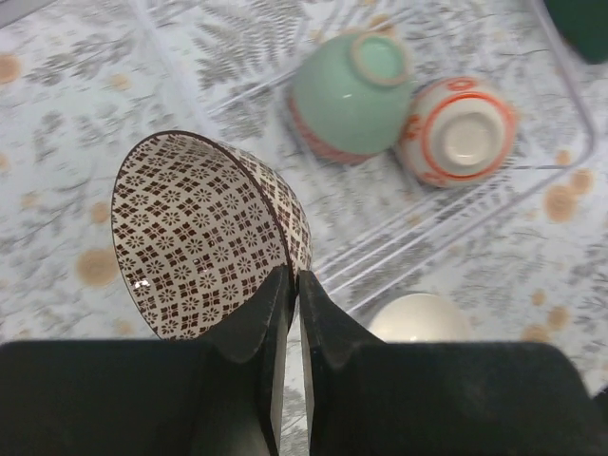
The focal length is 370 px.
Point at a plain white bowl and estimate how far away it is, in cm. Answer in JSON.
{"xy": [419, 317], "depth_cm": 39.7}
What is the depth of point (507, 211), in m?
0.444
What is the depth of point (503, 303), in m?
0.446
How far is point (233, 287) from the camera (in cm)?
20.3
